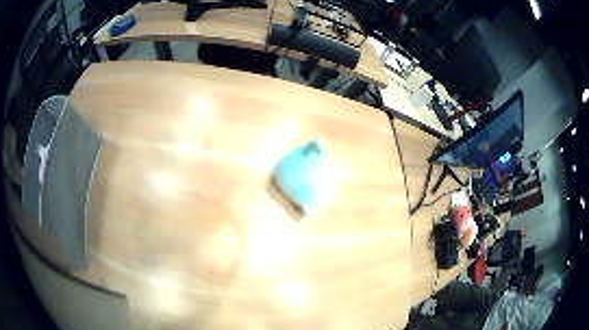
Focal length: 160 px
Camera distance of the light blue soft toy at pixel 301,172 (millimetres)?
It's about 270 millimetres away.
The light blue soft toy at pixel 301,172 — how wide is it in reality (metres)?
It's about 0.091 metres across.
